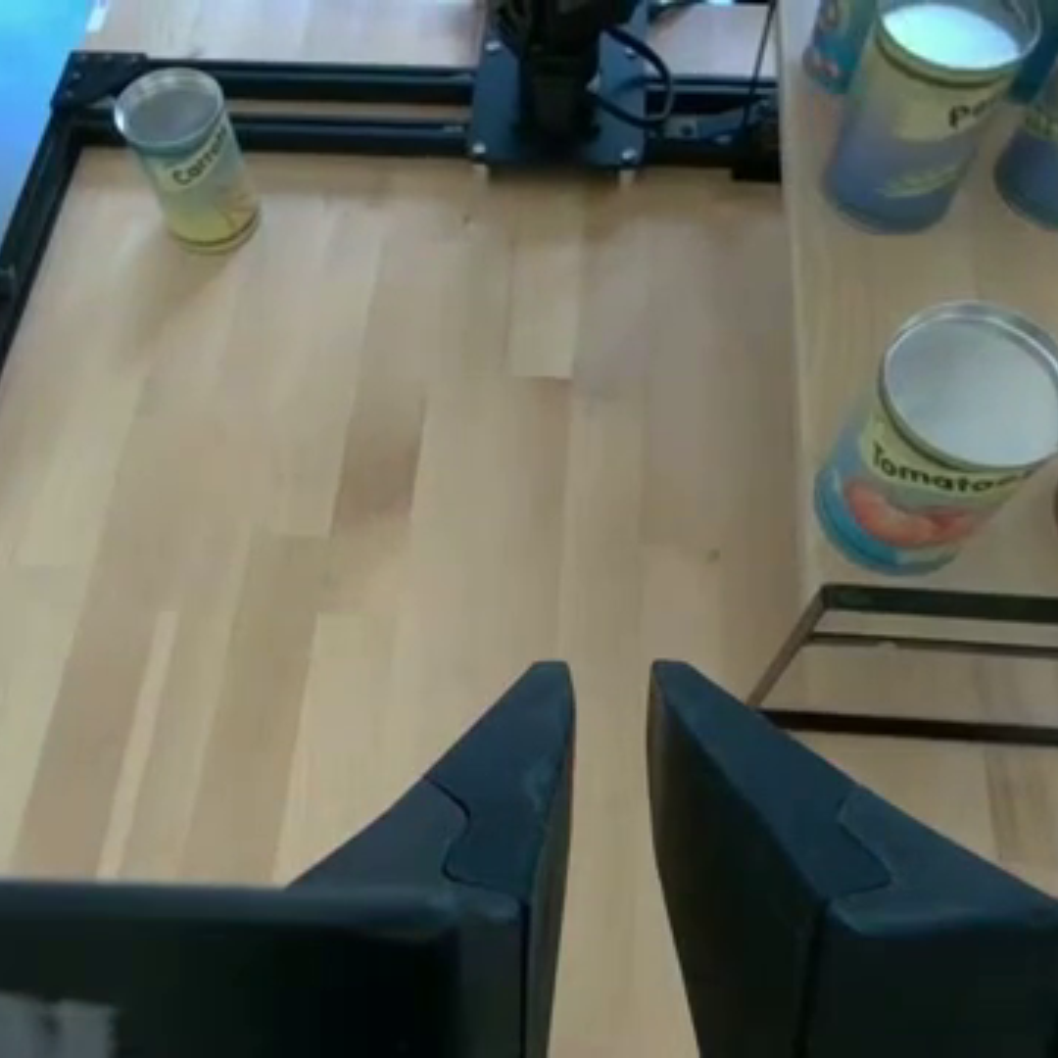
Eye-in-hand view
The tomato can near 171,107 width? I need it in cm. approx. 6.1 cm
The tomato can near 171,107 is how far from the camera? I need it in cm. approx. 60.2 cm
